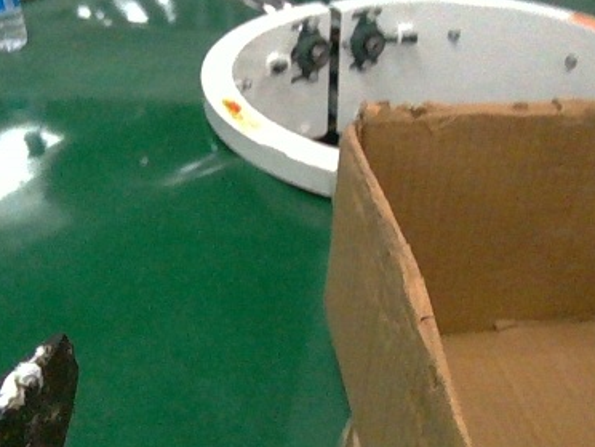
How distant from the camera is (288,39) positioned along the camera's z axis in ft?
3.230

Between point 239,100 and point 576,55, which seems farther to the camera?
point 576,55

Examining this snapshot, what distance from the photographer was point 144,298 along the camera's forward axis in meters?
0.545

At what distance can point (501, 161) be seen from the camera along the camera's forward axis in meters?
0.413

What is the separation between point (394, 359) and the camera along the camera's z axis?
29.1cm

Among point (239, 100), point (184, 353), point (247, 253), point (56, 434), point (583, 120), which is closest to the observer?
point (56, 434)

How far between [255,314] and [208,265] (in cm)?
7.6

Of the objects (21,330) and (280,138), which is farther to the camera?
(280,138)

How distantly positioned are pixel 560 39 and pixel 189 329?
780 mm

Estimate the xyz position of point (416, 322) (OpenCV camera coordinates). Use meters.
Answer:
(0.047, 0.039, 0.257)

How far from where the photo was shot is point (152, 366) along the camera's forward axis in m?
0.486

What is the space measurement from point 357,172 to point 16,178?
477mm

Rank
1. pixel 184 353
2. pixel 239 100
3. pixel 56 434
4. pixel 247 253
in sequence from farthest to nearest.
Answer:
pixel 239 100, pixel 247 253, pixel 184 353, pixel 56 434

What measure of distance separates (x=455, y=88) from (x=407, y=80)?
0.083m

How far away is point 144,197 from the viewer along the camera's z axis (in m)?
0.664

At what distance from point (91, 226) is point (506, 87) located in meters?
0.737

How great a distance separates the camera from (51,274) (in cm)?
56.9

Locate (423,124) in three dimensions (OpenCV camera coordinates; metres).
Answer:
(0.076, -0.061, 0.393)

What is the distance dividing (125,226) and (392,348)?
0.394 m

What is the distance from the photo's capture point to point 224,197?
26.17 inches

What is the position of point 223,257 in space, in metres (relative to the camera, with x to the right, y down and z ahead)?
(-0.068, 0.030, 0.588)

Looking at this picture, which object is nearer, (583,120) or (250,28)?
(583,120)

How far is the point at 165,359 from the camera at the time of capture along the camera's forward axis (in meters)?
0.492
